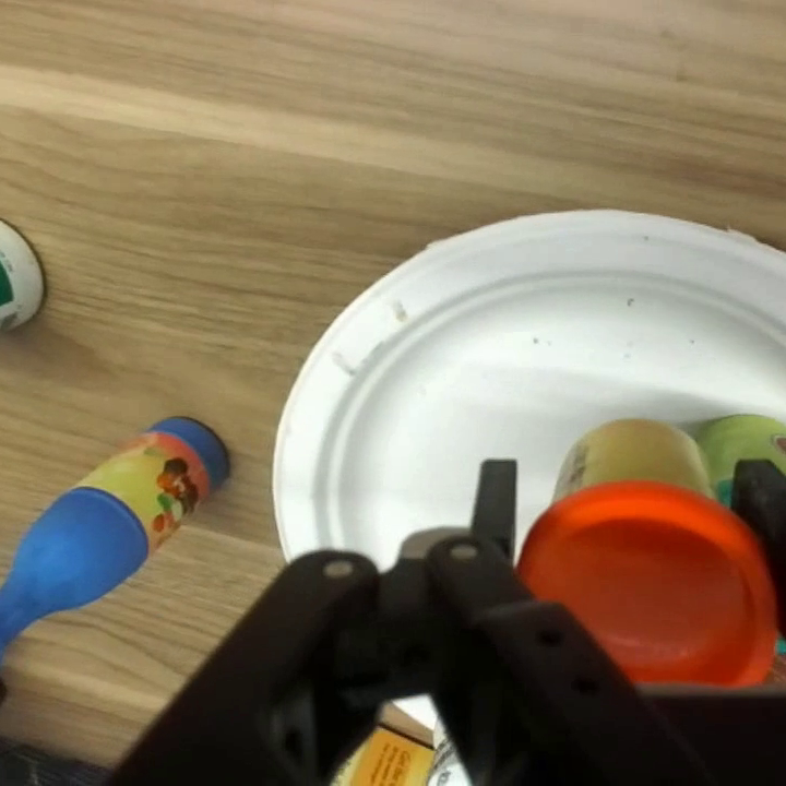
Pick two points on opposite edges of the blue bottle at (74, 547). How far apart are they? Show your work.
True span ≈ 3.0 cm
Edges: (41, 514), (114, 587)
Apparent span = √((114 - 41)² + (587 - 514)²) = 103 px
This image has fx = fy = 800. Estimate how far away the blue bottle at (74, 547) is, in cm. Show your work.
Distance = focal length · true span / apparent span = 800 · 3.0 / 103 = 23.3 cm
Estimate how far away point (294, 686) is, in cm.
9.4
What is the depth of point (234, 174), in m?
0.25
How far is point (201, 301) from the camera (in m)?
0.27
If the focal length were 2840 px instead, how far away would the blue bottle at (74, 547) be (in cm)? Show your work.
Distance = focal length · true span / apparent span = 2840 · 3.0 / 103 = 82.7 cm
